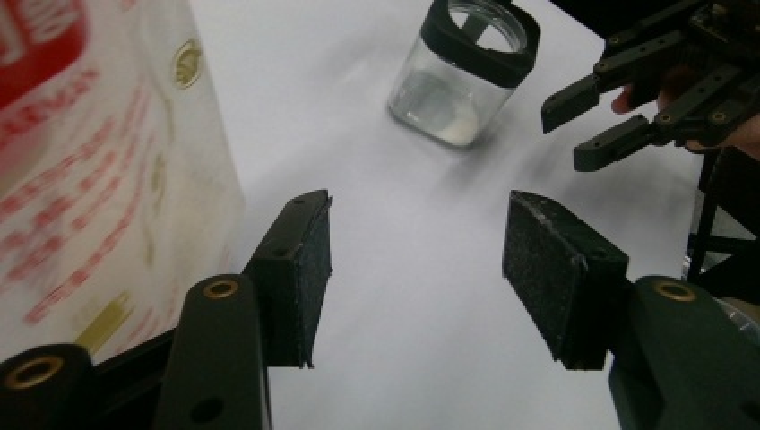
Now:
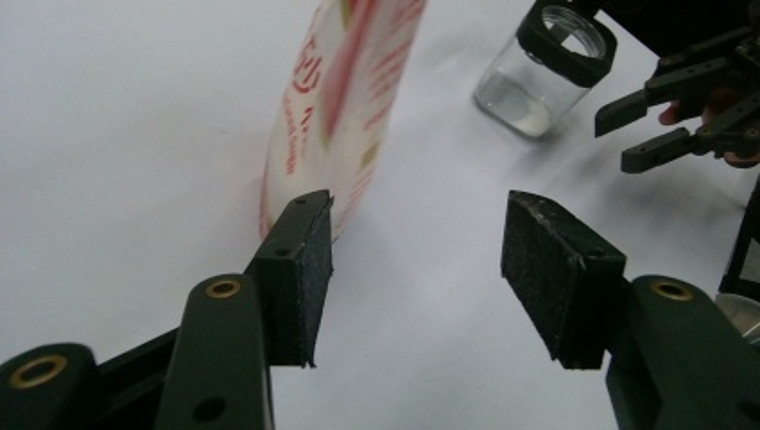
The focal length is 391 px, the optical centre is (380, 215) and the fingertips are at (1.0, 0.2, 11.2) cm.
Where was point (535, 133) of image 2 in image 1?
[462, 142]
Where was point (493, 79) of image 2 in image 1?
[409, 84]
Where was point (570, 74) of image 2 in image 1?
[490, 75]
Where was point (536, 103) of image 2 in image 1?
[463, 104]
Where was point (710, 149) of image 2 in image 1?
[672, 138]
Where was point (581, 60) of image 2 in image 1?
[499, 58]
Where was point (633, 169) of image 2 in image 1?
[588, 167]
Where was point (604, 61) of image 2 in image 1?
[527, 56]
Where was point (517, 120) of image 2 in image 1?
[441, 130]
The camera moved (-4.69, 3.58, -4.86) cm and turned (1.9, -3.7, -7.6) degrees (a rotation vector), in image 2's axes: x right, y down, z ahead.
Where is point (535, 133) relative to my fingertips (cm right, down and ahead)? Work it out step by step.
Same point in image 1: (462, 142)
Lens distortion: small
Corrected for the turn = (462, 142) rotated by (-1.9, 3.7, 7.6) degrees = (496, 167)
Shift in x = 496 − 535 = -39 px
Pixels from centre = 496 − 380 = 116 px
Depth = (focal length × move right − pixels from centre × move ahead) / shift = (391 × (-4.69) − 116 × (-4.86)) / (-39) = (-1833.79 − (-563.76)) / (-39) = -1270.03 / (-39) = 32.6 cm
Right of the camera = (x − centre x) × depth / focal length = (535 − 380) × 32.6 / 391 = 12.9 cm
Down from the camera = (y − centre y) × depth / focal length = (133 − 215) × 32.6 / 391 = -6.8 cm
From the fingertips = (right, down, depth) − fingertips = (12.9, -6.8, 32.6) − (1.0, 0.2, 11.2) = (11.9, -7.0, 21.4) cm
Would closing now pinch that exact spot? no
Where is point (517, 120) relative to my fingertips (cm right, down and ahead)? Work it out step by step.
Same point in image 1: (441, 130)
Lens distortion: small
Corrected for the turn = (441, 130) rotated by (-1.9, 3.7, 7.6) degrees = (477, 153)
Shift in x = 477 − 517 = -40 px
Pixels from centre = 477 − 380 = 97 px
Depth = (focal length × move right − pixels from centre × move ahead) / shift = (391 × (-4.69) − 97 × (-4.86)) / (-40) = (-1833.79 − (-471.42)) / (-40) = -1362.37 / (-40) = 34.1 cm
Right of the camera = (x − centre x) × depth / focal length = (517 − 380) × 34.1 / 391 = 11.9 cm
Down from the camera = (y − centre y) × depth / focal length = (120 − 215) × 34.1 / 391 = -8.3 cm
From the fingertips = (right, down, depth) − fingertips = (11.9, -8.3, 34.1) − (1.0, 0.2, 11.2) = (10.9, -8.5, 22.9) cm
Would closing now pinch that exact spot? no
